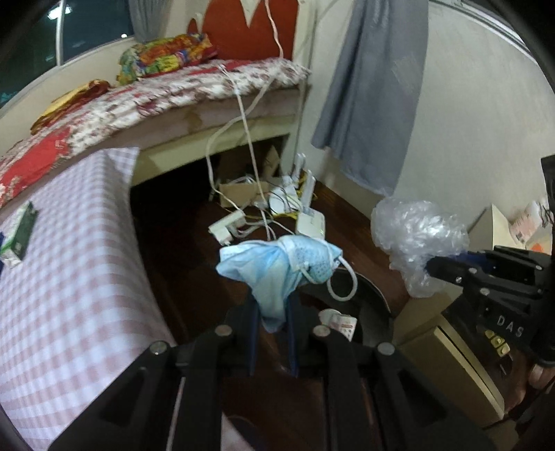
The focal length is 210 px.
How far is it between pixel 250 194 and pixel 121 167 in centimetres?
50.6

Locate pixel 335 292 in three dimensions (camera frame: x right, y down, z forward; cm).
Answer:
(15.6, 13.8, 49.2)

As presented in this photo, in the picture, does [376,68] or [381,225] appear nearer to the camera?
[381,225]

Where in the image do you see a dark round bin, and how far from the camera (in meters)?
(373, 305), 0.415 meters

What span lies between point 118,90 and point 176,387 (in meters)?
1.161

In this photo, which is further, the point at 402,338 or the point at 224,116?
the point at 224,116

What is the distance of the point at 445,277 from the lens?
11.3 centimetres

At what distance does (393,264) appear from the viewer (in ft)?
0.506

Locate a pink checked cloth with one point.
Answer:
(69, 260)

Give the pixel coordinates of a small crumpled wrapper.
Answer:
(342, 320)

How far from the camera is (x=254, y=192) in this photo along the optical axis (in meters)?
0.819

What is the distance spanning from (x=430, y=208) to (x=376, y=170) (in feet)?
1.289

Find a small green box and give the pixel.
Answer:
(24,232)

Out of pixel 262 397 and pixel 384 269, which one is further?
pixel 384 269

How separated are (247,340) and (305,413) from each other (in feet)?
1.819

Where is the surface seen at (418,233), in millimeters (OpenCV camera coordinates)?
(109, -2, 130)

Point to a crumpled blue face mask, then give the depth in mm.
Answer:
(277, 267), 108 mm

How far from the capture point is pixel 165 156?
54.6 centimetres

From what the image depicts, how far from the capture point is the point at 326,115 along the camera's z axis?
51.8 centimetres

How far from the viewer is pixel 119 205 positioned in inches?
11.56

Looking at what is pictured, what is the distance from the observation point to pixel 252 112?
61.9 centimetres

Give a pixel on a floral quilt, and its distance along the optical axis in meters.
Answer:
(173,93), 0.426 meters

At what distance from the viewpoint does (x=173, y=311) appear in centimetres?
48.7
